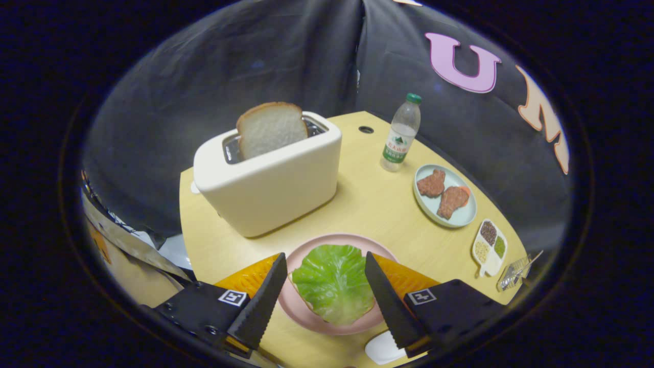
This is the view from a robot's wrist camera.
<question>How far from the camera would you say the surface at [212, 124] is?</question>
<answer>The camera is 50.3 cm from the surface at [212, 124].</answer>
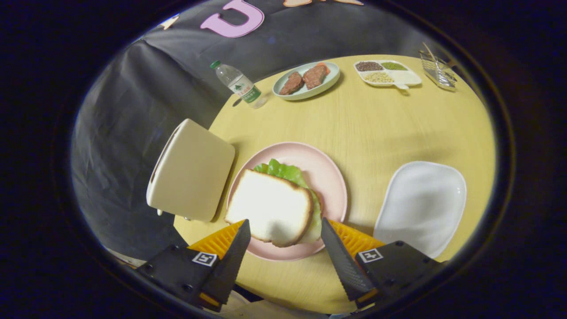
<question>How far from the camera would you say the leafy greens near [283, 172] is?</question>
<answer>The camera is 22.8 cm from the leafy greens near [283, 172].</answer>
